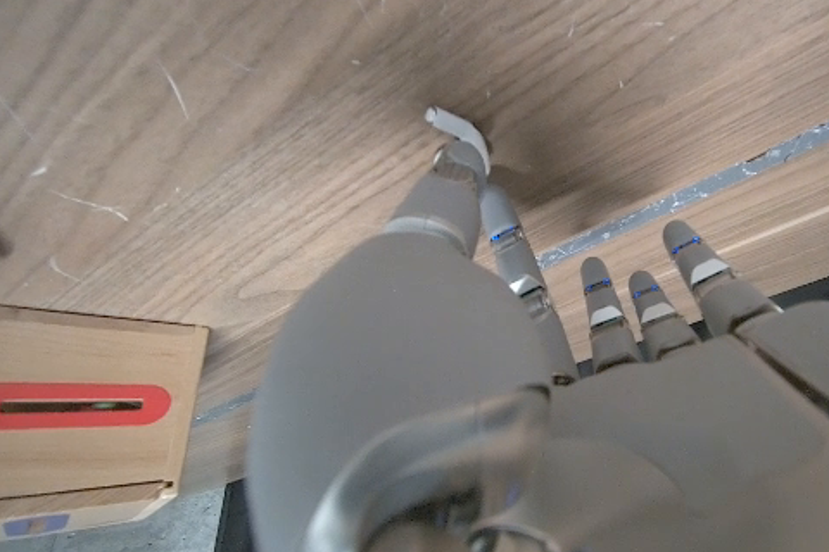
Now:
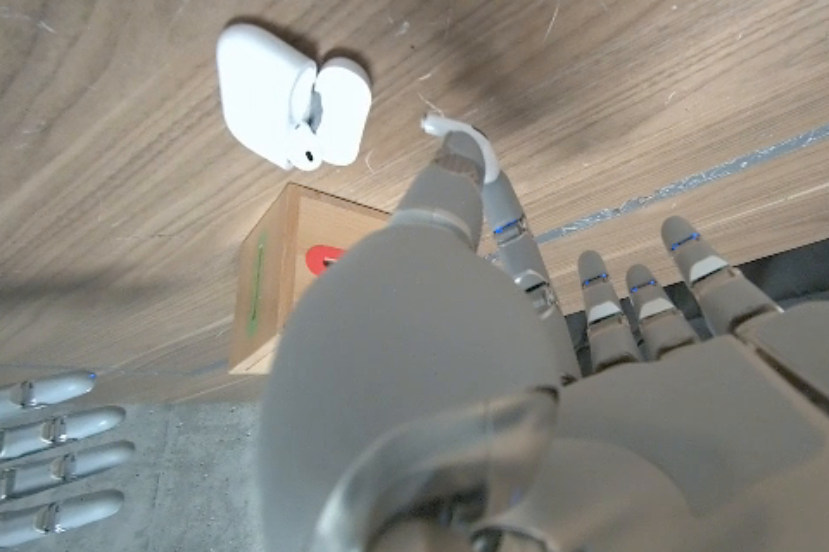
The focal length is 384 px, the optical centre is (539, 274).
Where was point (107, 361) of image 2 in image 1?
out of view
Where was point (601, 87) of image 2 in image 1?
[329, 164]
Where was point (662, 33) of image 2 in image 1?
[365, 95]
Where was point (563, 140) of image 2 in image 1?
[329, 227]
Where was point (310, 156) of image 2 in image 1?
out of view
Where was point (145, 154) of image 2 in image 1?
out of view
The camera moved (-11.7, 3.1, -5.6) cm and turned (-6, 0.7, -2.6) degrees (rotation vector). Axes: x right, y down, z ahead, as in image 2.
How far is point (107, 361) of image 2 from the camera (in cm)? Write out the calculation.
Match in image 1: out of view, so can't triangulate
Depth ≈ 44.4 cm
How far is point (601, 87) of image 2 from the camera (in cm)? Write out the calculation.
Match in image 1: (329, 164)
Lens distortion: small, but non-square pixels can throw off triangulation
Depth ≈ 20.4 cm
